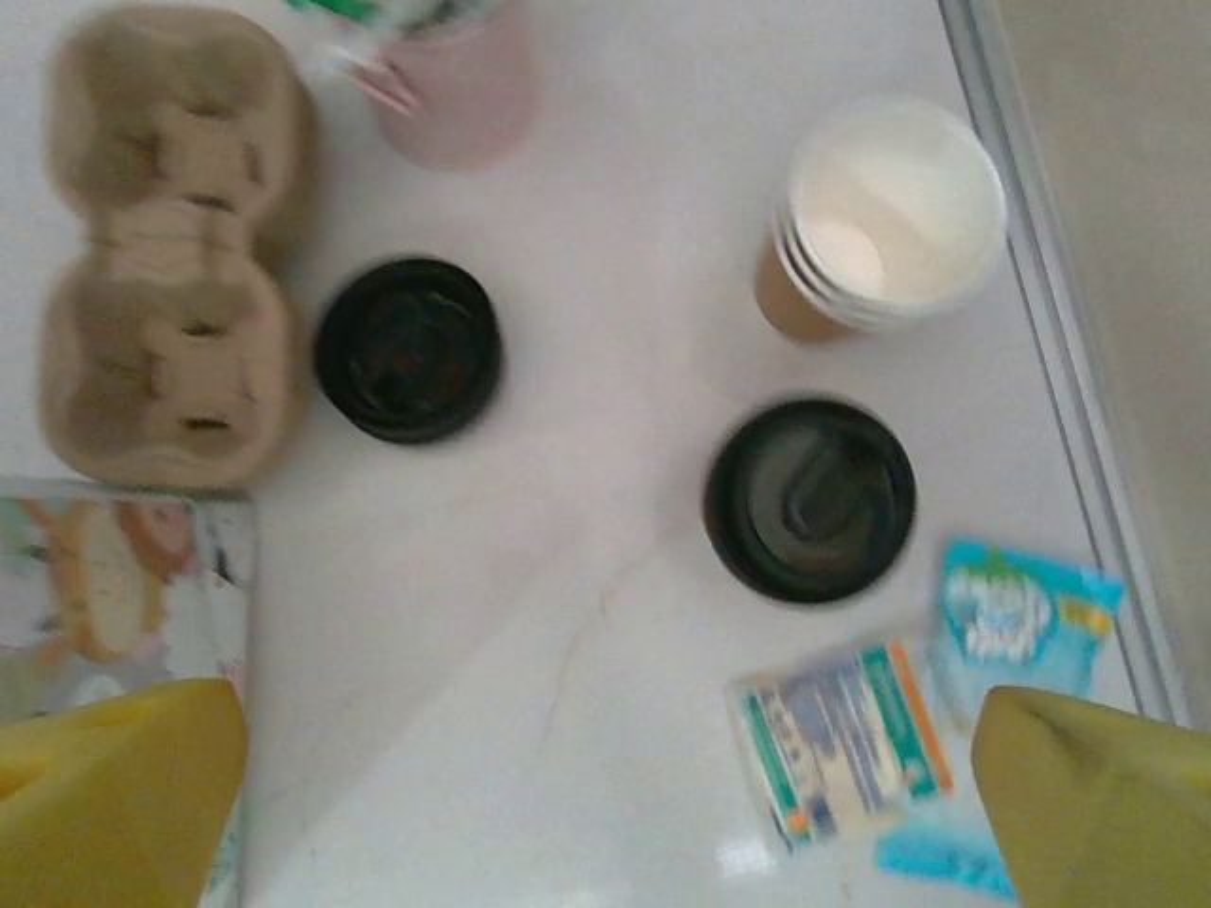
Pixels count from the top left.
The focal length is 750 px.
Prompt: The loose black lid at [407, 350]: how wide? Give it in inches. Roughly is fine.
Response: 3 inches.

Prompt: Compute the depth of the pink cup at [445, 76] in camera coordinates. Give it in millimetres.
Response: 324 millimetres.

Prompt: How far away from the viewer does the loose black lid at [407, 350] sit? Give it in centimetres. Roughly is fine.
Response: 37 centimetres.

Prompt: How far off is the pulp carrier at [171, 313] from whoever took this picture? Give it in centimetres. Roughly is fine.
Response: 35 centimetres.

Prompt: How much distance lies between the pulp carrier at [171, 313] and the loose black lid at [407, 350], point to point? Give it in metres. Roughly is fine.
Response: 0.11 metres.

